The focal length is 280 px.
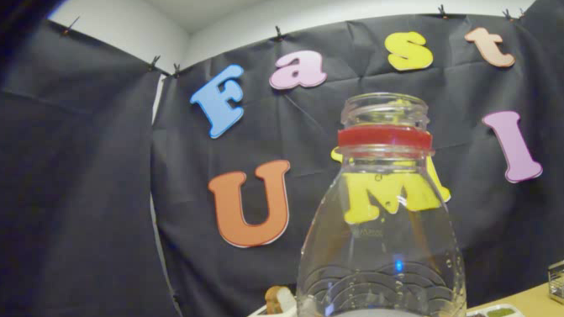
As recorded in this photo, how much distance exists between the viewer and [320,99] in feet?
3.30

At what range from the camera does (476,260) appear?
60.4cm

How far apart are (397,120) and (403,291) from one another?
0.06 metres

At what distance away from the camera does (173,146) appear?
113.2cm

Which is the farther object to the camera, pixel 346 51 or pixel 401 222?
pixel 346 51

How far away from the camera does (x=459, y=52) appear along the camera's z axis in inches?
35.84

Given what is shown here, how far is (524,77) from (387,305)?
1.24m

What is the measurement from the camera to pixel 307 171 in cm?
90.9

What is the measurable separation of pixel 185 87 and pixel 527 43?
166.2cm

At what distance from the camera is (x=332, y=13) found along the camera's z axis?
1.27 m

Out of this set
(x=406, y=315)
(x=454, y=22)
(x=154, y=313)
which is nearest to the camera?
(x=406, y=315)

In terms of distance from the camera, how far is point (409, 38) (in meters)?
1.02

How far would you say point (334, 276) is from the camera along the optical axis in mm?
73

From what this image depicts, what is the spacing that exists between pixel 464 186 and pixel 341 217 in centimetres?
82.2

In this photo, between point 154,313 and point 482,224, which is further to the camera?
point 154,313

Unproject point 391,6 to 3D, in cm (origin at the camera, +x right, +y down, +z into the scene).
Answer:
(46.4, -97.3, 119.1)

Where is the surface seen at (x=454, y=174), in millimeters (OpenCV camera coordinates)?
(527, 41, 733)
